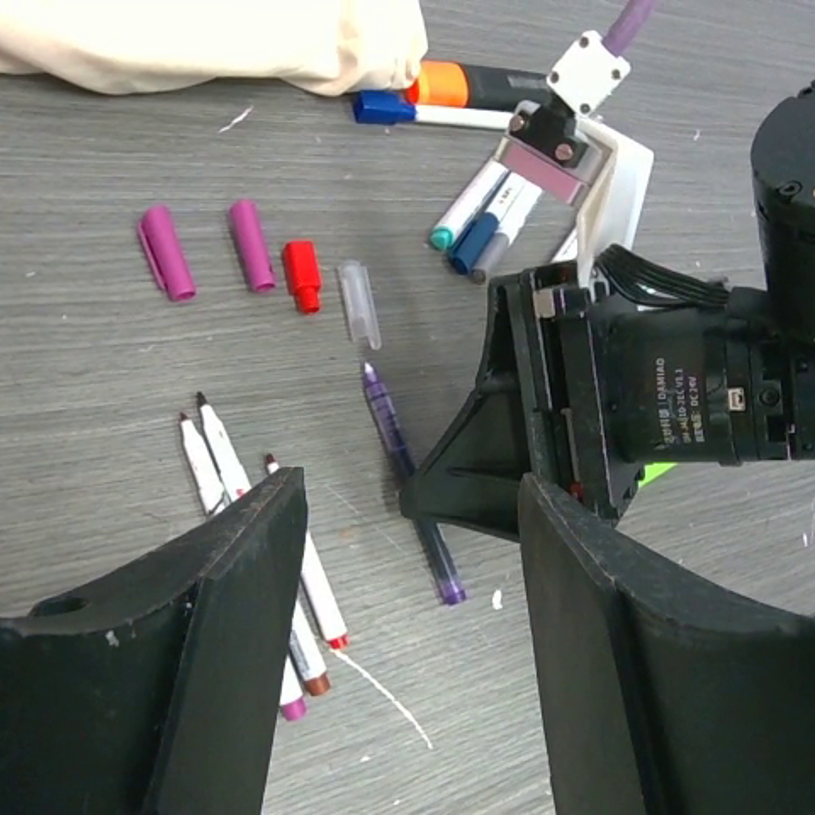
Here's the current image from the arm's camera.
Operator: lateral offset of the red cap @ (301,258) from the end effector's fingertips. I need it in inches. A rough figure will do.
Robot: With respect to the gripper tips, the lateral displacement of the red cap @ (301,258) is 2 in left.
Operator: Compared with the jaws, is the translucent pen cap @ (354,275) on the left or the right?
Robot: To center on the translucent pen cap @ (354,275), the arm must translate left.
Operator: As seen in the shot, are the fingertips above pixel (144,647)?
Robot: Yes.
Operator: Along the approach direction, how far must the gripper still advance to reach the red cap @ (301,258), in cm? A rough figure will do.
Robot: The red cap @ (301,258) lies ahead of the gripper tips, along the gripper axis, by 17 cm.
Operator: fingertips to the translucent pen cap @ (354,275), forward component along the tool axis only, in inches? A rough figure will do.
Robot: Only counting the approach direction, the translucent pen cap @ (354,275) is forward of the fingertip plane by 7 in.
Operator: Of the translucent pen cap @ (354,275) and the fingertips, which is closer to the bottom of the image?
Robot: The fingertips are nearer the bottom of the image than the translucent pen cap @ (354,275).
